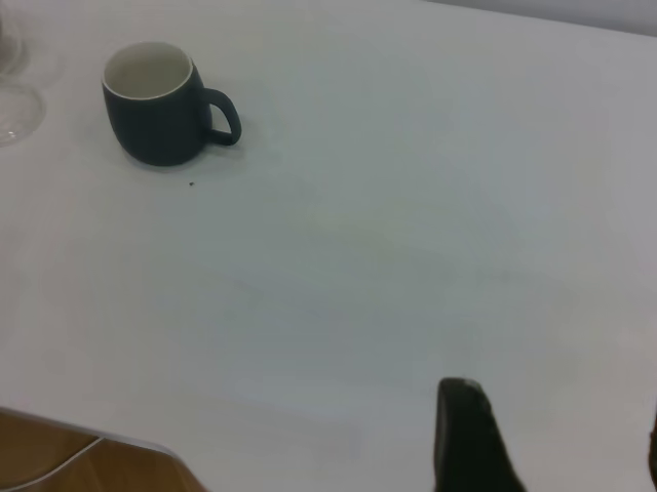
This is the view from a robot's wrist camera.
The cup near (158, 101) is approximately 3.6 inches in width.
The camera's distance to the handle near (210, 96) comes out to 22.3 inches.
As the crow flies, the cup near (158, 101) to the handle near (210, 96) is 2.1 inches.
